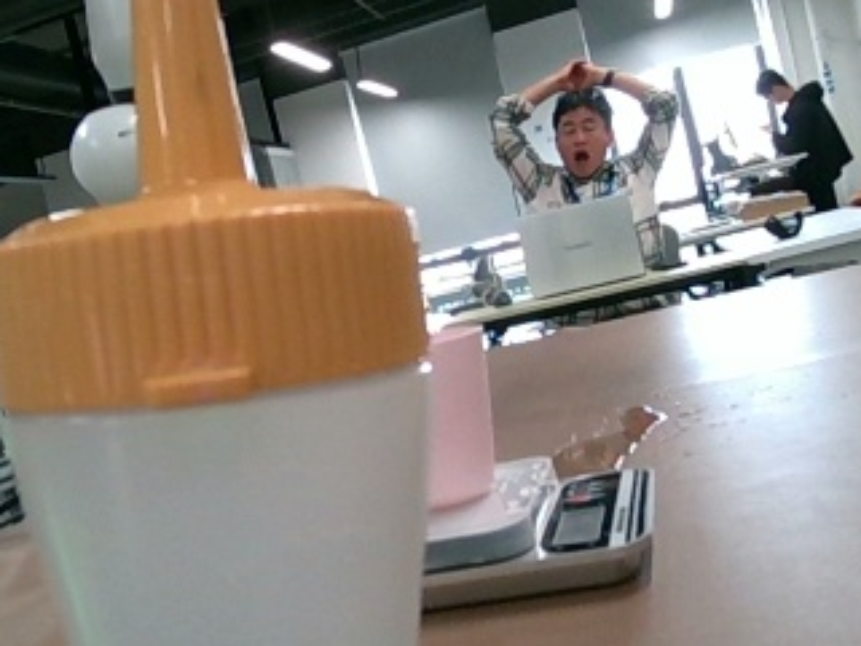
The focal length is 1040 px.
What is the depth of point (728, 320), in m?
1.292
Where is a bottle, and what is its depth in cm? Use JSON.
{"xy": [207, 341], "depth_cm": 9.7}
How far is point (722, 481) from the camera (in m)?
0.589
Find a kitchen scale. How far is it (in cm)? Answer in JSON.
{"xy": [540, 534], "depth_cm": 49.5}
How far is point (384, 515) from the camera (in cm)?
10.8
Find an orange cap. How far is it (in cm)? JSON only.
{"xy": [218, 288], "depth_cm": 9.8}
